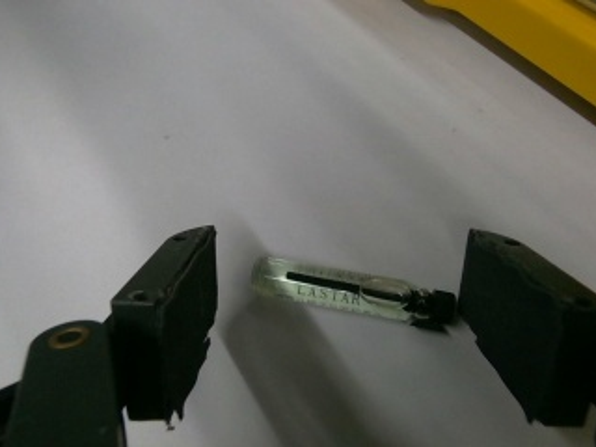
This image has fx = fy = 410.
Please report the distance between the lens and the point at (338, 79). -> The point at (338, 79) sits about 14.5 cm away.
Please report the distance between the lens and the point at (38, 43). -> The point at (38, 43) sits about 17.6 cm away.
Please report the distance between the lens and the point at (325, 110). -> The point at (325, 110) sits about 14.0 cm away.
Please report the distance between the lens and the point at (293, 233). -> The point at (293, 233) sits about 12.3 cm away.
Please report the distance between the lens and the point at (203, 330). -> The point at (203, 330) sits about 8.3 cm away.
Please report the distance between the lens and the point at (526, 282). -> The point at (526, 282) sits about 7.0 cm away.
